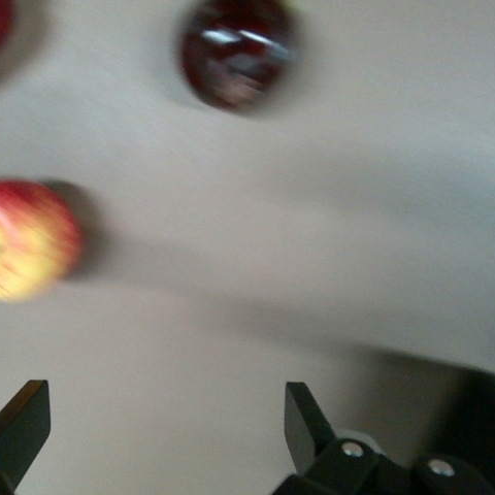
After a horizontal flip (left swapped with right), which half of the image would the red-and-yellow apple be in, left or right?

right

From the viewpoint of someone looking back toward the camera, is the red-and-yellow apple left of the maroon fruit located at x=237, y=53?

no

